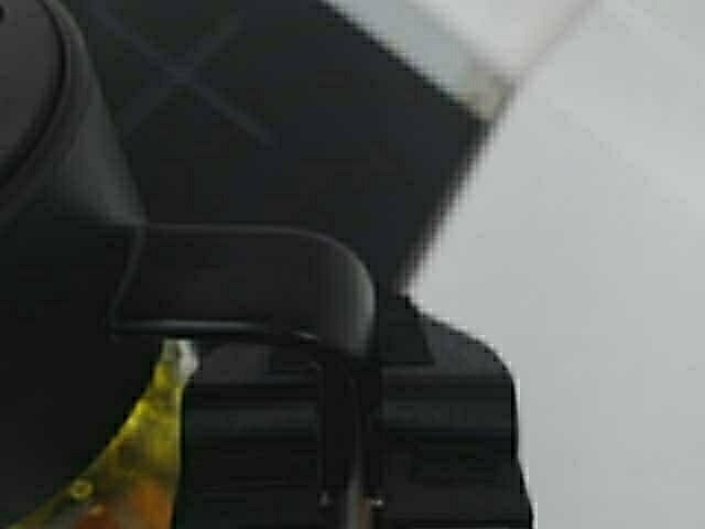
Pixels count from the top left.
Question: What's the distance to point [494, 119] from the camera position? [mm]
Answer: It's about 509 mm away.

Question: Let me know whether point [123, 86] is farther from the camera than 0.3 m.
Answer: Yes.

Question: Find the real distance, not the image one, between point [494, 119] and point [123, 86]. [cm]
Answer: Best guess: 25.9 cm.

